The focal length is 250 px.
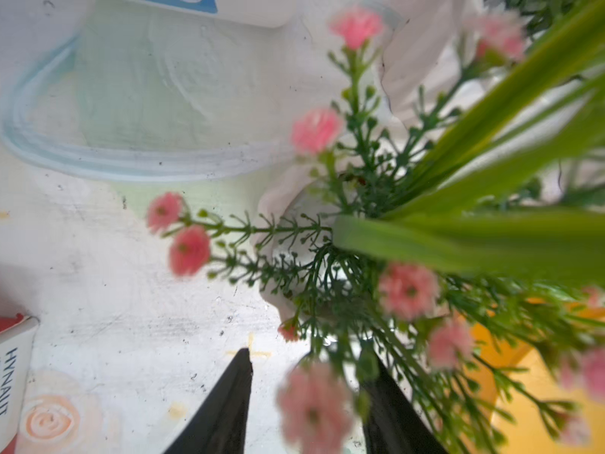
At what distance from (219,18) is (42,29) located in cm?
10.4

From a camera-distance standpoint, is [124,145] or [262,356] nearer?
[124,145]

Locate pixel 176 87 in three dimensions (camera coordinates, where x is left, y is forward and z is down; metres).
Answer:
(0.082, 0.166, -0.085)

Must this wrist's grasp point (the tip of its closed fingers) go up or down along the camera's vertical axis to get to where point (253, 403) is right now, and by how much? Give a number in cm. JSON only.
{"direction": "down", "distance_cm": 7.8}

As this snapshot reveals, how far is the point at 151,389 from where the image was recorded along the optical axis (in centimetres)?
18.6

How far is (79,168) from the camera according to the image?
164 millimetres

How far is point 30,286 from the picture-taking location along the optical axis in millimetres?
168

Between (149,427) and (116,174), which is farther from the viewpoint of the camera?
(149,427)

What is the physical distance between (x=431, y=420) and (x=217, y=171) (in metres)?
0.165

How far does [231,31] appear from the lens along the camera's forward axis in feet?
0.546

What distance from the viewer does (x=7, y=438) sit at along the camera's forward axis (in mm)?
174

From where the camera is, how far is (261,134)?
0.176 meters

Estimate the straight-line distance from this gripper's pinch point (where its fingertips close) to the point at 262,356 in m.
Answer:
0.112

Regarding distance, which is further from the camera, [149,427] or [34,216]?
[149,427]

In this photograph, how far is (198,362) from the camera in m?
0.188

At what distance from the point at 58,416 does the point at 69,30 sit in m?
0.235

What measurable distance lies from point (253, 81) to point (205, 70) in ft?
0.103

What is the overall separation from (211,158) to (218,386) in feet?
0.446

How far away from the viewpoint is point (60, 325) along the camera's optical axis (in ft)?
0.568

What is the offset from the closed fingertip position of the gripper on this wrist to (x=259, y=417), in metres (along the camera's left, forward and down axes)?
(0.036, 0.103, 0.088)

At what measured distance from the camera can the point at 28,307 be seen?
0.169 m

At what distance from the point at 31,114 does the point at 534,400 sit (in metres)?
0.269

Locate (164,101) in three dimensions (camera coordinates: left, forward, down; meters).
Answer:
(0.090, 0.166, -0.076)

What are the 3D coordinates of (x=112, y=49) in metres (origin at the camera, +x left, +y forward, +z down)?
(0.118, 0.159, -0.103)
